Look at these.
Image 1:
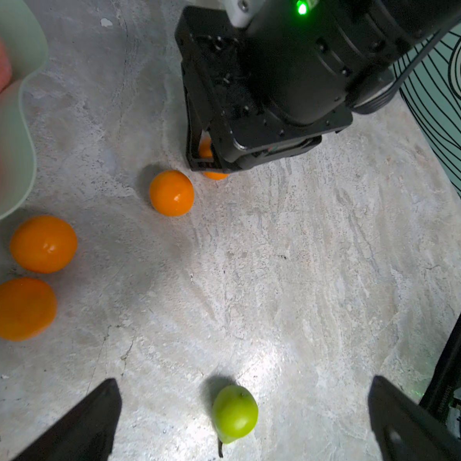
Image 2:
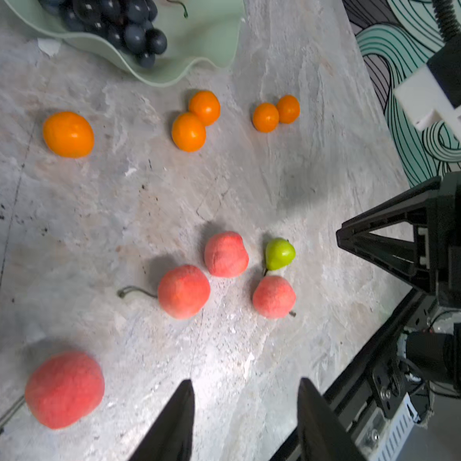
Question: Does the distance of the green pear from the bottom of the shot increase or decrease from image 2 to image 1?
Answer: decrease

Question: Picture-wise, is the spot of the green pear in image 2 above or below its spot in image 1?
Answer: above

